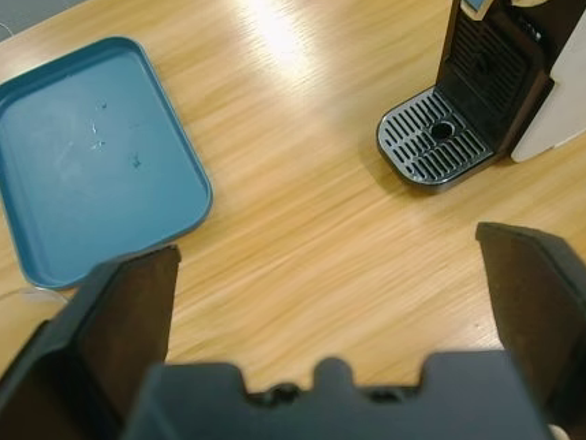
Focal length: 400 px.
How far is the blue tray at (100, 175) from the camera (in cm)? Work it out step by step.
Physical span ≈ 16.9 cm
Opposite edges: (3, 199), (177, 119)
Span in pixels = √((177 - 3)² + (199 - 119)²) = 192 px
Depth = focal length × physical span / span in pixels = 400 × 16.9 / 192 = 35.2 cm
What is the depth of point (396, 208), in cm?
34.5
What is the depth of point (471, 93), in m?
0.313
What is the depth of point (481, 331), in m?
0.309
